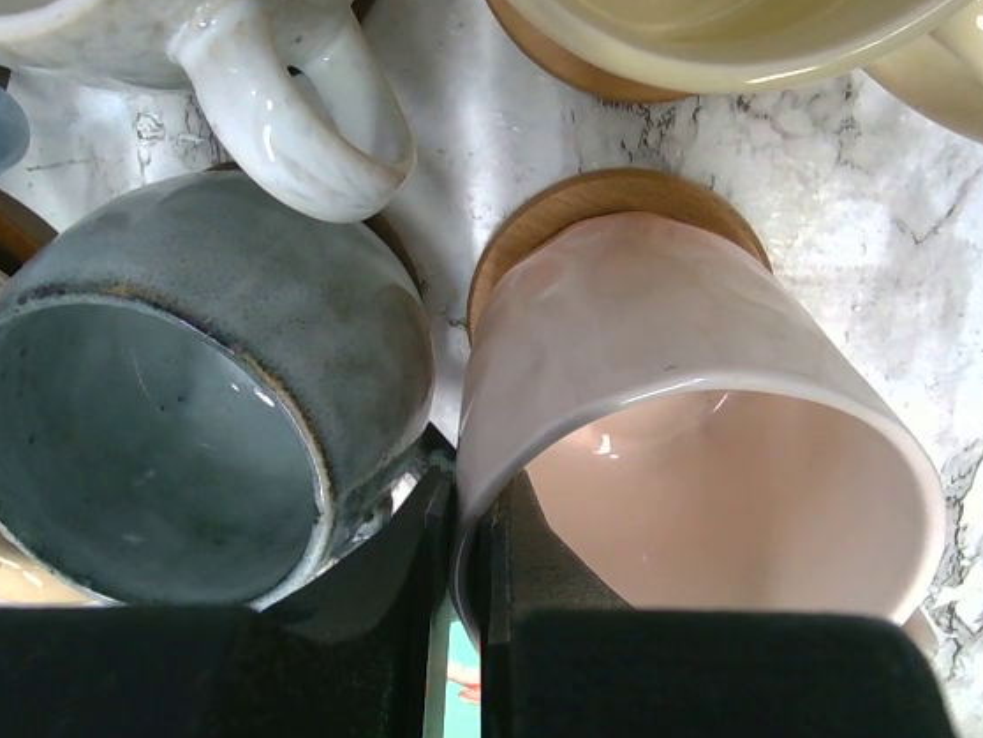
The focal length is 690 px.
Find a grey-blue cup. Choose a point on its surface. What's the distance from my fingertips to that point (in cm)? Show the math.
Where the fingertips would meet: at (475, 482), depth: about 14.9 cm
Grey-blue cup: at (191, 397), depth: about 20.9 cm
Forward = object depth - fingertip depth = 20.9 - 14.9 = 6.0 cm
Right of the fingertips: about -8.9 cm
Down from the fingertips: about -1.8 cm
Straight-line distance = sqrt(forward^2 + right^2 + down^2) = sqrt(6.0^2 + (-8.9)^2 + (-1.8)^2) = 10.9 cm
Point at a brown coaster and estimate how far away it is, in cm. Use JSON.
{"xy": [629, 189], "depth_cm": 18.4}
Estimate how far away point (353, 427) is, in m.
0.138
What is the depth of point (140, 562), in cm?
16.2
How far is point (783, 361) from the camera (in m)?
0.107
